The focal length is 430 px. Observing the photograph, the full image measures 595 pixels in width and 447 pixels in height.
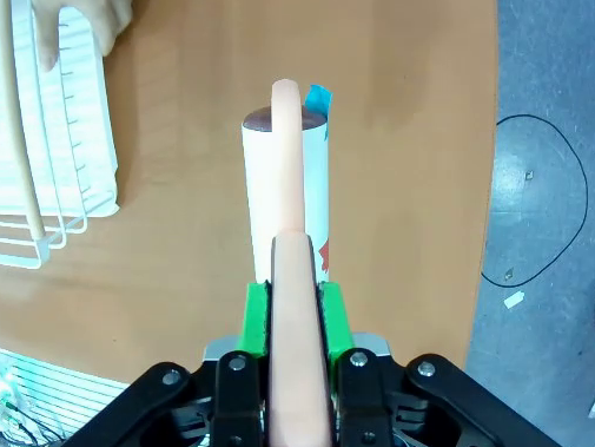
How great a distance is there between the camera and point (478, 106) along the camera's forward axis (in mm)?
368

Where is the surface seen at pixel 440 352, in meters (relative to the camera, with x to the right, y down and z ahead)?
(0.165, 0.150, 0.463)

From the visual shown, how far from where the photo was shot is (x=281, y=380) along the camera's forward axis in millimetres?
113

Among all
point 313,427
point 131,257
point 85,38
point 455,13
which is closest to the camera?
point 313,427

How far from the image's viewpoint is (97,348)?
57.3 cm

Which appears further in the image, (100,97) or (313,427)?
(100,97)

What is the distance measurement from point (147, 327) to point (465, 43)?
502mm

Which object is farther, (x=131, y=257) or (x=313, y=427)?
(x=131, y=257)

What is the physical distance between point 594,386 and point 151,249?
4.629 ft

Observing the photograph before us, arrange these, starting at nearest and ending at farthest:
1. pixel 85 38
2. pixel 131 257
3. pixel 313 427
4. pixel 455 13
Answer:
pixel 313 427 < pixel 455 13 < pixel 85 38 < pixel 131 257

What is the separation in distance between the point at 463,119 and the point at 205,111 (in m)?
0.256

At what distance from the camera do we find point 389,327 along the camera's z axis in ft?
1.518

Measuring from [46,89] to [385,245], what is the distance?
0.441 meters

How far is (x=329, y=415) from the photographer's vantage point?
105 millimetres

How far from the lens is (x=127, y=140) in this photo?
44.9cm

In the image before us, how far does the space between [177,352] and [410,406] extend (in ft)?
1.604

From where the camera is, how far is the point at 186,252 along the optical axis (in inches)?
18.94

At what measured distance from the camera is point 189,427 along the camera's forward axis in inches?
4.11

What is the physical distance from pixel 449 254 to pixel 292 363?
34.4 cm

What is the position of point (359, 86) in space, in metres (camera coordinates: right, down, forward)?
(0.058, -0.128, 0.383)

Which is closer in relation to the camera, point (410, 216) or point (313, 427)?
point (313, 427)

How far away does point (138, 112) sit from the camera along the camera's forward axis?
435 mm

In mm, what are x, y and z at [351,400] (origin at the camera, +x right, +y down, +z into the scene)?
(13, 43, 98)
